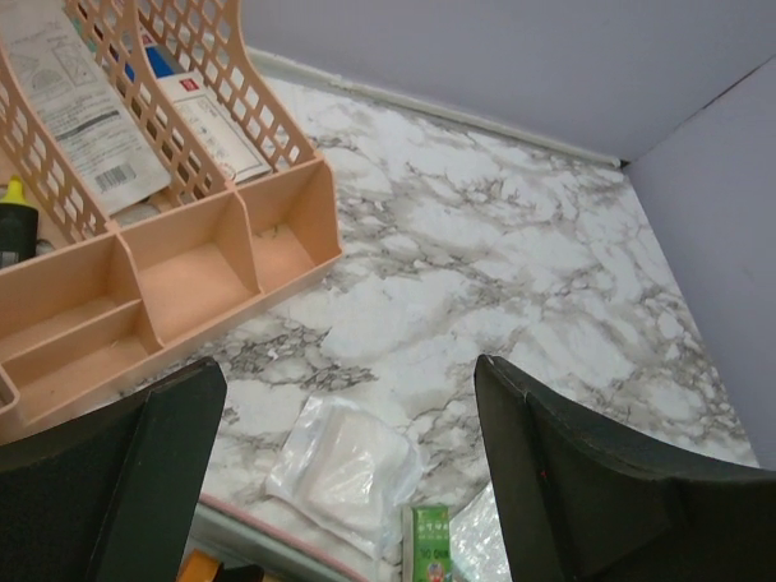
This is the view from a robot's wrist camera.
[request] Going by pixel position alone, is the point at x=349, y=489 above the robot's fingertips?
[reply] No.
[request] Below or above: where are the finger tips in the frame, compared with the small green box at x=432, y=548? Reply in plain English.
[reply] In the frame, the finger tips are above the small green box at x=432, y=548.
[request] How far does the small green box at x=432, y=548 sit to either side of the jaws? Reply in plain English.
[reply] About 5.0 centimeters to the right.
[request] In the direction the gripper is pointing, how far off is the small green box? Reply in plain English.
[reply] Something like 1.4 centimeters.
